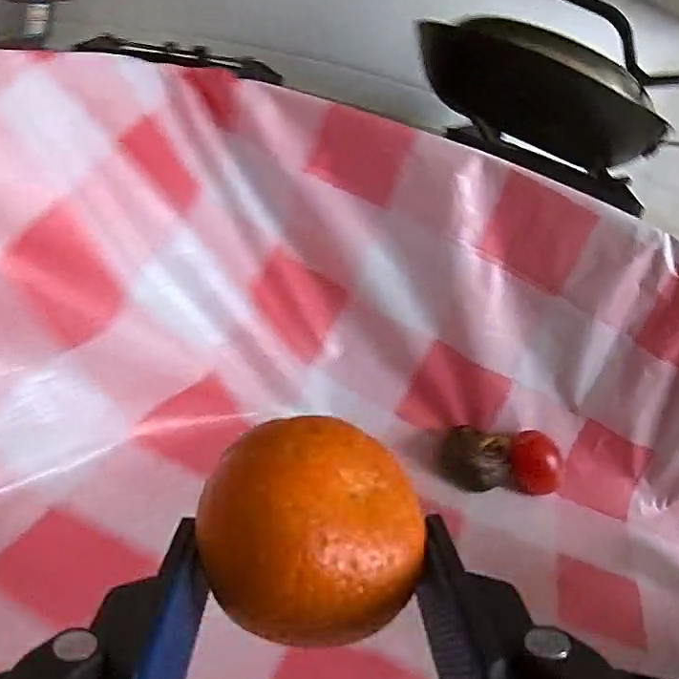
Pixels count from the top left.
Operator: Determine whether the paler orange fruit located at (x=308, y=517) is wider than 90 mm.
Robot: no
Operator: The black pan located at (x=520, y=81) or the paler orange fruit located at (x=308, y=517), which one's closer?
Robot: paler orange fruit
